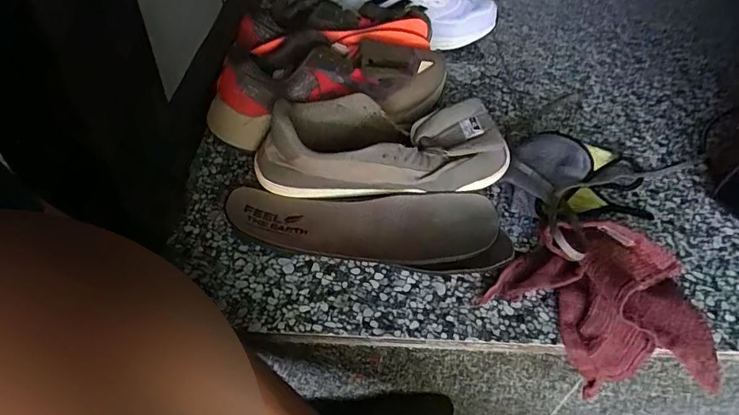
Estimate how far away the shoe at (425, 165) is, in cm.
51.9
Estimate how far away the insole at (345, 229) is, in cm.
48.5
